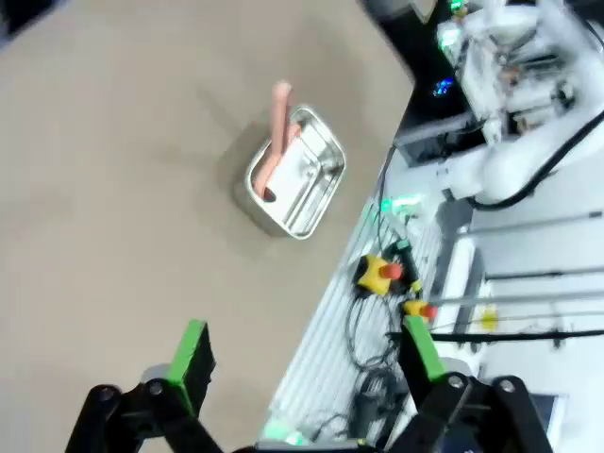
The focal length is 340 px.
[request] For this image, determine the depth of the yellow button box at (379, 274). Give it in mm. Just the number.
[reply] 805
[request] How far into the scene is the pan at (293, 184), counting from the camera? Give it in mm. Just the number.
[reply] 533
[request] How much is the distance from point (19, 357) to the yellow button box at (379, 274)? Give it in mm. Just the number.
[reply] 734
[request] How far away from the viewer does point (169, 130) sit? Give it in mm. Just the number.
[reply] 403
[request] What's the z-distance of point (19, 357) from the camera? Give it in mm. Just the number.
[reply] 247
[request] What's the z-distance of point (324, 292) from the camera? Give it in mm. Just the number.
[reply] 553
[request] Where along the depth axis is point (68, 157), counting from the camera? Give it in mm. Just the number.
[reply] 314
